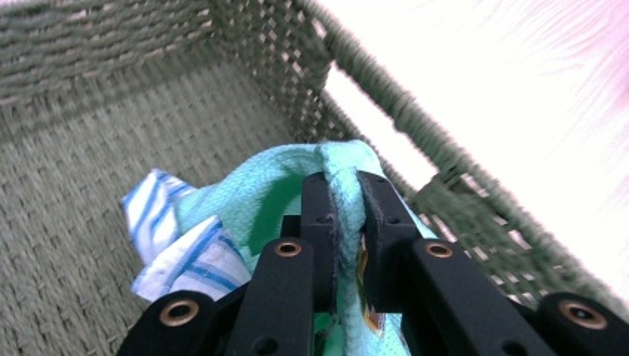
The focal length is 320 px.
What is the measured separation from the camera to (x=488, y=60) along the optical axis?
34.2 centimetres

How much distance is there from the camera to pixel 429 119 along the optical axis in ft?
0.450

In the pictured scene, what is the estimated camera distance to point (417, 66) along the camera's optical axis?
0.321 meters

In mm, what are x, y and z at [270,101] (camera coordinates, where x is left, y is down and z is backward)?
(36, -63, -266)

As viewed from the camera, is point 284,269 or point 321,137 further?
point 321,137

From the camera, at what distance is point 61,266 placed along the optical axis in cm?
19.5

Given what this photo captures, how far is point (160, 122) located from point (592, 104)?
42.0 centimetres

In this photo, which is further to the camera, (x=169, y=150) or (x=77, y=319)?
(x=169, y=150)

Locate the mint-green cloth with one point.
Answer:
(287, 184)

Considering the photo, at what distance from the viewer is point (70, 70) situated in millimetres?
243

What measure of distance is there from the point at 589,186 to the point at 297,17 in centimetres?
29.4

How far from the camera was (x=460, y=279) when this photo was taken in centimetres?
6.1

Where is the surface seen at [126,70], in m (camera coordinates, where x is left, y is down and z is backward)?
(0.156, -0.090, -0.266)

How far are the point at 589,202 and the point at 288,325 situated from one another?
331 mm

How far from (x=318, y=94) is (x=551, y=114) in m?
0.263

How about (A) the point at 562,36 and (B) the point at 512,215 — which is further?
(A) the point at 562,36

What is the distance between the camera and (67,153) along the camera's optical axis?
227 mm

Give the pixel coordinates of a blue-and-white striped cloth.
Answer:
[178, 245]

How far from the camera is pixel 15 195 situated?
0.210 m
